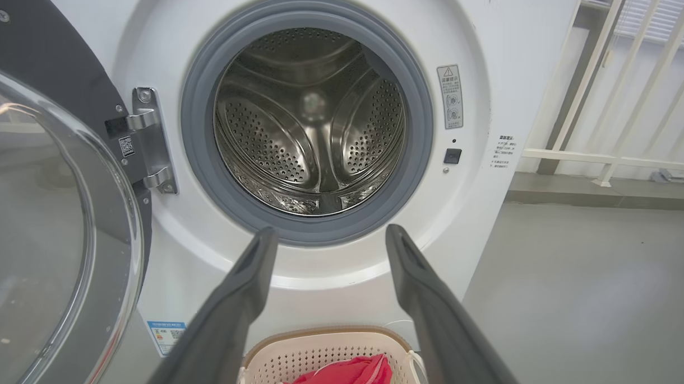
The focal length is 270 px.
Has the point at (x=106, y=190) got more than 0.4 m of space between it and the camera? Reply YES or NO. NO
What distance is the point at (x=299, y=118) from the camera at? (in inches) It's about 28.4 in away.
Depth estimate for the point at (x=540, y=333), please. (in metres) The depth is 0.688 m.
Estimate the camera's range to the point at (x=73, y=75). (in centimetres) The point at (x=73, y=75) sits about 23.9 cm away.
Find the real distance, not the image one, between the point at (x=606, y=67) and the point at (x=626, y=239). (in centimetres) approx 87.5 cm
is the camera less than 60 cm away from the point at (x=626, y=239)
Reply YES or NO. NO
